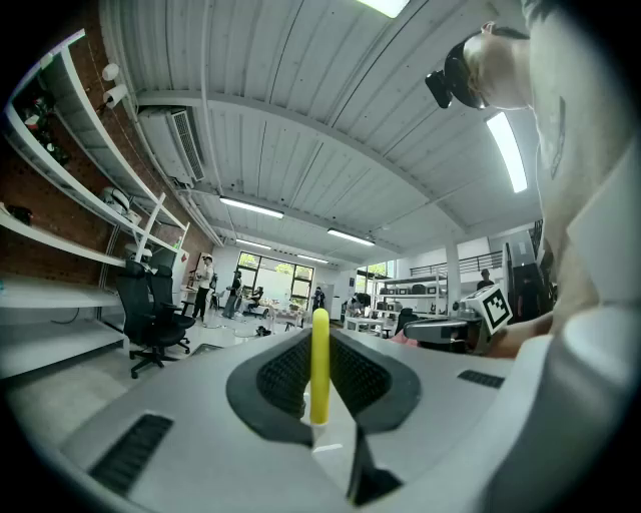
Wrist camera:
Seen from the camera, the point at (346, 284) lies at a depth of 5.6 metres.
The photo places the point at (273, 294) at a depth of 5.1 metres.
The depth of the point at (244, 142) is 1.7 metres.
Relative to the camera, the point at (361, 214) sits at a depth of 3.0 metres.
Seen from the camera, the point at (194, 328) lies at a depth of 2.5 metres.
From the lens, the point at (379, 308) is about 4.1 metres away.
